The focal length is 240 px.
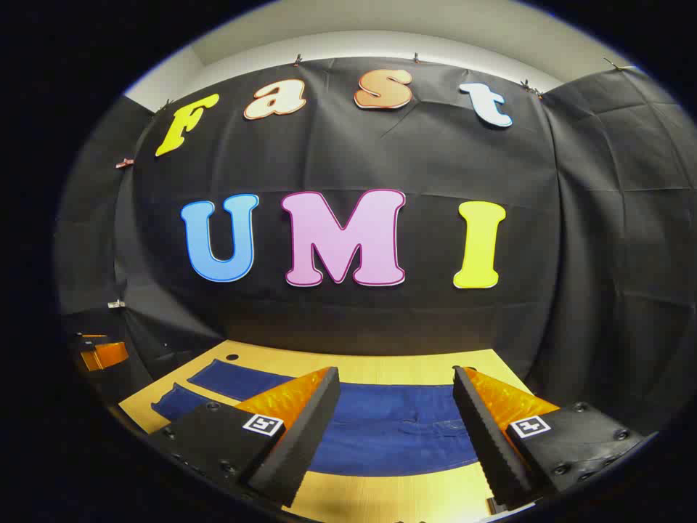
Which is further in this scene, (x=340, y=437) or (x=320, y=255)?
(x=320, y=255)

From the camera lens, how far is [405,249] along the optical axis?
67.5 cm

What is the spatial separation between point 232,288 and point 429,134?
0.920m

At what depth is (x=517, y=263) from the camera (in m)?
0.641

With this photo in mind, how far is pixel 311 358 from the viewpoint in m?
0.778

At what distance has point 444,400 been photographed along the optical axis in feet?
1.543

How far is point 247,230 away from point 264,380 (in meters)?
0.551

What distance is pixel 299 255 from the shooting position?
0.714 m

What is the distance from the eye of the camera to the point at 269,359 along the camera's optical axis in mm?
751

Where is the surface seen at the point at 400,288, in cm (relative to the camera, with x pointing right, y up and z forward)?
(15.8, -9.2, 69.4)

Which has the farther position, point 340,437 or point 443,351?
point 443,351

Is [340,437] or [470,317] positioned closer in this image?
[340,437]

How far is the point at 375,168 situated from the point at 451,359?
0.773 metres

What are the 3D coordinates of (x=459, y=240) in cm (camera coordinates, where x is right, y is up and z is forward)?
(33.9, 7.5, 65.2)

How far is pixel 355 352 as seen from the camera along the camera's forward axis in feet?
2.530

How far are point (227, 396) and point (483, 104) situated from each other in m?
1.438

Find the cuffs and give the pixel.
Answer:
(178, 399)

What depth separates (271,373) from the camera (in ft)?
2.154
